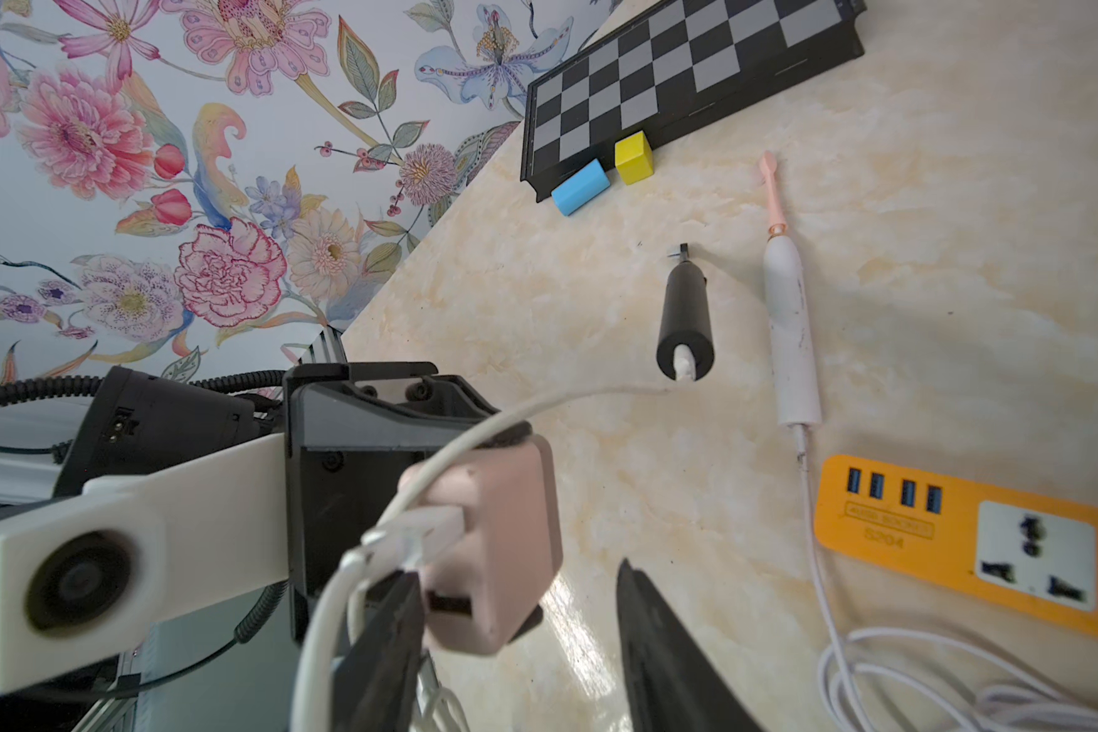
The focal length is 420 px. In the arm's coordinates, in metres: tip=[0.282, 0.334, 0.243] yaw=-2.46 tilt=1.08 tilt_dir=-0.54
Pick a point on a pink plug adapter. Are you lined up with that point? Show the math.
Pink plug adapter: at (492, 576)
Spot straight below the gripper: (525, 601)
Offset right in the image ≈ -0.003 m
Offset up in the image ≈ 0.005 m
Image right, in the arm's axes = (cos(yaw), sin(yaw)) = (cos(-2.46), sin(-2.46)) = (-0.777, -0.630)
Image up, in the arm's axes = (-sin(yaw), cos(yaw)) = (0.630, -0.777)
Move = offset right × image right + offset up × image up = -0.003 × (-0.777, -0.630) + 0.005 × (0.630, -0.777) = (0.005, -0.002) m
Goal = tip + move = (0.282, 0.334) + (0.005, -0.002) = (0.287, 0.332) m
Length of the move = √(0.005² + (-0.002)²) = 0.005 m
Lined up (within 0.02 m)? 0.005 < 0.02, so yes
